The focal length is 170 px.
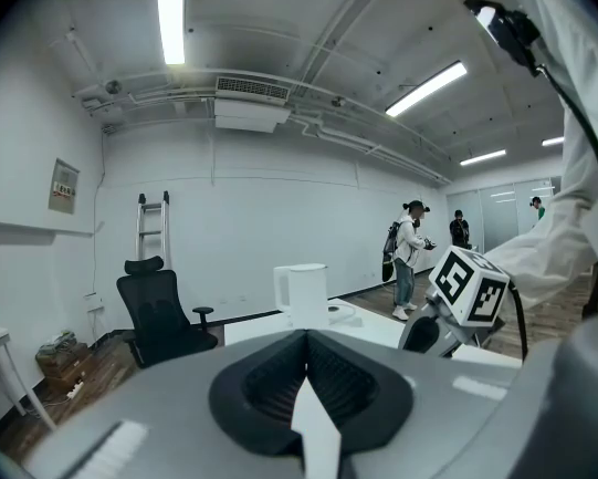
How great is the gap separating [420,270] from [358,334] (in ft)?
12.955

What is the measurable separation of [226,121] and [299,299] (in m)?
2.316

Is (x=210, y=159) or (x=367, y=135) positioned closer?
(x=210, y=159)

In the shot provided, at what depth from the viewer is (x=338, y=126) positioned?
243.4 cm

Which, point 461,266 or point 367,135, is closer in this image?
point 461,266

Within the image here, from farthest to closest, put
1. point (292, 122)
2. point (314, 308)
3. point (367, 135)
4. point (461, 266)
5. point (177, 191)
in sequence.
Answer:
point (367, 135) > point (292, 122) > point (177, 191) > point (314, 308) > point (461, 266)

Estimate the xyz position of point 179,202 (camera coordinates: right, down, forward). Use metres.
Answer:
(-1.498, -0.473, 1.855)

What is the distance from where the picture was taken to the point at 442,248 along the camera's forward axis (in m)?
3.976

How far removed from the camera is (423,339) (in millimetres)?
199

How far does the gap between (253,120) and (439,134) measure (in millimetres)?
4009

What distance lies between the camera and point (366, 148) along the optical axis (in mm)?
2486

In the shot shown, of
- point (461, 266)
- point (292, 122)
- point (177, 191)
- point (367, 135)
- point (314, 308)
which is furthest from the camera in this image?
point (367, 135)

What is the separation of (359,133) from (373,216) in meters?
1.529

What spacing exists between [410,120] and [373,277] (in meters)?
3.241

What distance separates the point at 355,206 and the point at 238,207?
1921 mm

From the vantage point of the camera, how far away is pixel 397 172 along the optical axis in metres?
3.335

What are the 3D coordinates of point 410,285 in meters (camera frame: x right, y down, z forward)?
(1.410, 0.576, 1.816)

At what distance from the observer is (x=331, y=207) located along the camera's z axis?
264.4cm

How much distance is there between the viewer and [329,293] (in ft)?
8.480

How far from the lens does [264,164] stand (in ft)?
7.476

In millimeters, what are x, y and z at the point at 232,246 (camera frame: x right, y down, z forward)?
(-855, 80, 2084)

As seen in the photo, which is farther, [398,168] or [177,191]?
[398,168]

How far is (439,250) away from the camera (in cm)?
385.2
